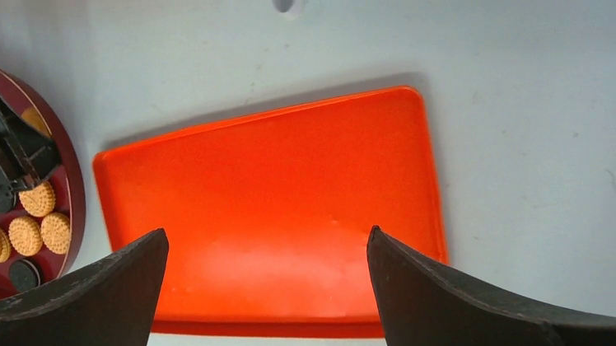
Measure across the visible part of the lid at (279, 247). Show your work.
Actual span ≈ 21.1 cm
Endpoints: (254, 115), (297, 337)
Span in the image = √((297 - 254)² + (337 - 115)²) = 226 px
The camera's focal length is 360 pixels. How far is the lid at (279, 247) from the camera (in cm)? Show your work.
Distance from the camera = focal length × actual span / span in the image = 360 × 21.1 / 226 = 33.6 cm
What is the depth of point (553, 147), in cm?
24.7
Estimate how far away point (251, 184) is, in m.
0.33
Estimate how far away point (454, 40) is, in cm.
25.5
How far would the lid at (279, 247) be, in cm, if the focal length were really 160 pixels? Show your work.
Distance from the camera = focal length × actual span / span in the image = 160 × 21.1 / 226 = 14.9 cm
